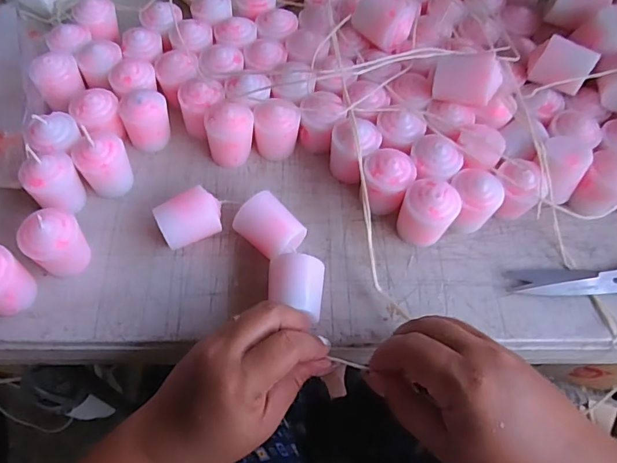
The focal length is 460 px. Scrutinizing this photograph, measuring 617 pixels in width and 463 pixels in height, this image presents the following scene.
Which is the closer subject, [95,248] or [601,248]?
[95,248]

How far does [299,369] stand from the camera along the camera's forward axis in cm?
28.4

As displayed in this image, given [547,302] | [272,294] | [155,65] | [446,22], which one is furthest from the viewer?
[446,22]

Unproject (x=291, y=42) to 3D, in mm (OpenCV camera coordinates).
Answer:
(-16, -166, 409)

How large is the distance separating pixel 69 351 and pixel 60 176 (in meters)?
0.12

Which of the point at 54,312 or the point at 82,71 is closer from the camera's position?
the point at 54,312

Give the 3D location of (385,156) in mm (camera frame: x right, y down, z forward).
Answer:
(56, -55, 347)

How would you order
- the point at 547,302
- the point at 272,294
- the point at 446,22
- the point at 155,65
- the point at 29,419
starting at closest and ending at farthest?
the point at 272,294 → the point at 547,302 → the point at 155,65 → the point at 446,22 → the point at 29,419

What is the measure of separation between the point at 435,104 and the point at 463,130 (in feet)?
0.12

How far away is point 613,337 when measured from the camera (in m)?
0.34

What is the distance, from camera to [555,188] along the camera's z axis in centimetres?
36.3

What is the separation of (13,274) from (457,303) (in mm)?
305

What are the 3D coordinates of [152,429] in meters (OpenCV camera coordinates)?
(-0.091, 0.115, 0.264)

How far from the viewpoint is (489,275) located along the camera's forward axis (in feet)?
1.17

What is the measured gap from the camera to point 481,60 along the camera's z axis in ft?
1.17

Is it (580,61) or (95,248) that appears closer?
(95,248)

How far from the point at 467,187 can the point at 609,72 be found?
16.1cm

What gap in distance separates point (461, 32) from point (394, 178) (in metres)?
0.19

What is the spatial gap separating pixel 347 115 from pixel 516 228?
0.16 m

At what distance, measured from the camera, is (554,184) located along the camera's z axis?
36.1 cm

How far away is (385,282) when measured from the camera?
34.8 centimetres

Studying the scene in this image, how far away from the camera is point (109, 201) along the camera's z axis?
0.36m

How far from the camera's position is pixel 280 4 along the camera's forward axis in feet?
1.57
